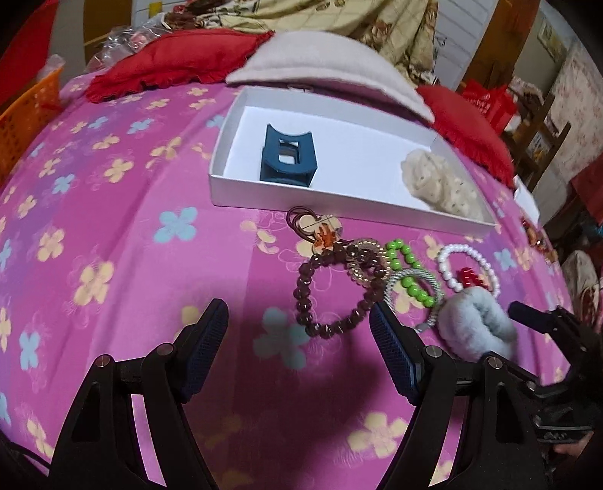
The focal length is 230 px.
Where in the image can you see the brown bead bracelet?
(341,327)

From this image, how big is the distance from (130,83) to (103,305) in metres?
0.43

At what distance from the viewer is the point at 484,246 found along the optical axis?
245mm

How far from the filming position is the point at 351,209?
7.65 inches

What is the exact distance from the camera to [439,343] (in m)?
0.16

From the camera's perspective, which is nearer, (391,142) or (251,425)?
(251,425)

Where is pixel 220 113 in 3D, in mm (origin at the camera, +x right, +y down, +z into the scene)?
(-107, -174, 263)

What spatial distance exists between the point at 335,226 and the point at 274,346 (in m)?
0.10

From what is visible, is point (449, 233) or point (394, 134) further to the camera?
point (394, 134)

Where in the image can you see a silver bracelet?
(391, 279)

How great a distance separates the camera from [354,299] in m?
0.17

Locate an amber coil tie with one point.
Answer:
[361,261]

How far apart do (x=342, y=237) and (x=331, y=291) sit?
0.05m

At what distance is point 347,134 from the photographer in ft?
0.97

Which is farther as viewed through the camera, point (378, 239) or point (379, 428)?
point (378, 239)

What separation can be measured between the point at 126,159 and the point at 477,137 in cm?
67.1

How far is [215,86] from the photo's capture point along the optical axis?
32.3 centimetres

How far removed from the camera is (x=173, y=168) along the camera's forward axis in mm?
194

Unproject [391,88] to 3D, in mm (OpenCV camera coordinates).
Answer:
(178, -307, 361)

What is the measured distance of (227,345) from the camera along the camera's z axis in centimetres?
12.9

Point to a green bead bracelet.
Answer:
[411,281]
